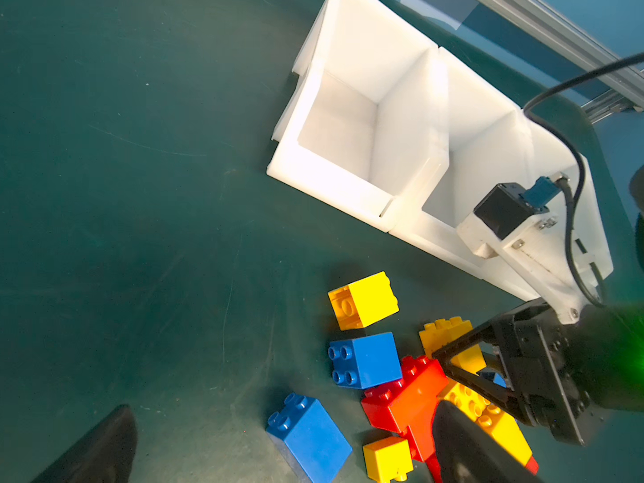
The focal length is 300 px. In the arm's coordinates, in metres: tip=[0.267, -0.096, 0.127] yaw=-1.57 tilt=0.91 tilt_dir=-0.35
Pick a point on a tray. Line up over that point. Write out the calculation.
Tray: at (333, 189)
Going straight down, the gripper lands at: (213, 373)
Error right in the image ≈ 0.084 m
Error up in the image ≈ 0.130 m
Image right, in the arm's axes = (cos(yaw), sin(yaw)) = (cos(-1.57), sin(-1.57)) = (0.001, -1.000)
Image up, in the arm's axes = (-sin(yaw), cos(yaw)) = (1.000, 0.001)
Move = error right * image right + error up * image up = 0.084 * (0.001, -1.000) + 0.130 * (1.000, 0.001) = (0.130, -0.084) m
Goal = tip + move = (0.267, -0.096) + (0.130, -0.084) = (0.397, -0.180) m
Length of the move = sqrt(0.130^2 + (-0.084)^2) = 0.155 m
Already lined up (within 0.02 m)? 0.155 >= 0.02, so no
